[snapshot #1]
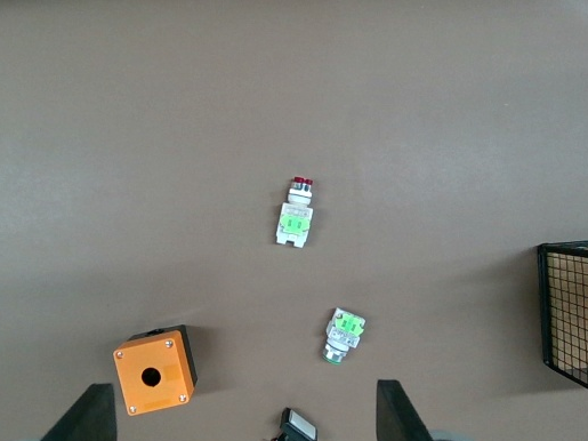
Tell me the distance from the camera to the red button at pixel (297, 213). 0.53 metres
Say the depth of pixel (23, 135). 0.53 metres
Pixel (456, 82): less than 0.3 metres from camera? No
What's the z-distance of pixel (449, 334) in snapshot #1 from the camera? 0.57 metres
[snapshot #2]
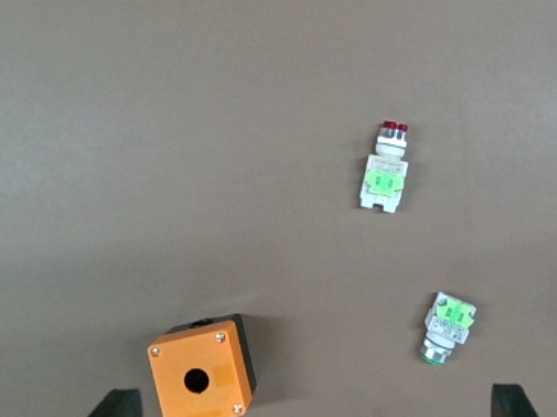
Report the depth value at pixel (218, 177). 0.58 metres
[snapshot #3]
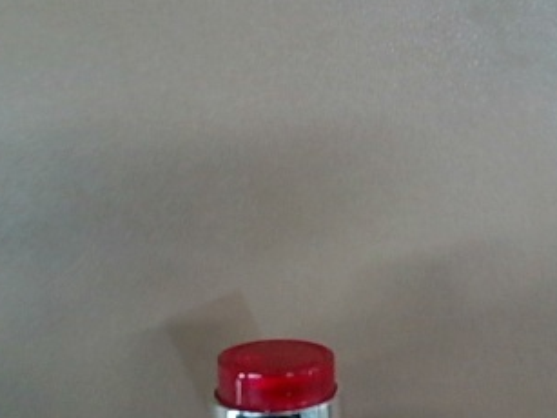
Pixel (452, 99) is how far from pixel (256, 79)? 0.05 metres
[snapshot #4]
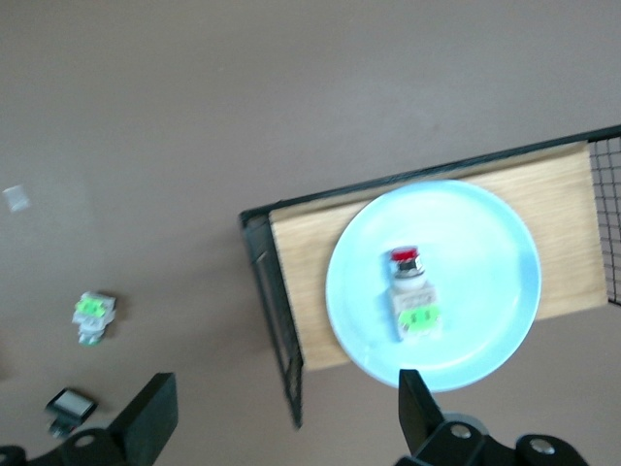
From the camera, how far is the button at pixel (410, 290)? 0.31 metres
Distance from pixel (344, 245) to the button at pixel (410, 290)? 0.07 metres
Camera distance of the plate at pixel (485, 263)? 0.34 metres
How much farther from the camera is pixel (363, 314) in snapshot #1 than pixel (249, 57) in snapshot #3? 0.38 metres
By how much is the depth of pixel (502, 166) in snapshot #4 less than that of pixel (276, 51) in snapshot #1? 0.22 metres
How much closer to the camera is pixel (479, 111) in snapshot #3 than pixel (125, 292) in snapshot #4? 0.32 metres
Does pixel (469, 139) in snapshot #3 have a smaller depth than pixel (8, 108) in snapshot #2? Yes
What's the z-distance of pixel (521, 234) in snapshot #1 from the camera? 0.57 metres
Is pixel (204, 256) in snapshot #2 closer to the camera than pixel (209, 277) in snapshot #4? No
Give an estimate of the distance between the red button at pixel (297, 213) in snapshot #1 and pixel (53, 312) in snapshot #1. 0.33 metres
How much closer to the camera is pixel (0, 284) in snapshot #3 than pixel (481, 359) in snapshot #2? 0.36 metres
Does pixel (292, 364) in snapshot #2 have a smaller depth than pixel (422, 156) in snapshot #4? No
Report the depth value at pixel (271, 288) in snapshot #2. 0.58 metres
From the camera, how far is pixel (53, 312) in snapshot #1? 0.54 metres
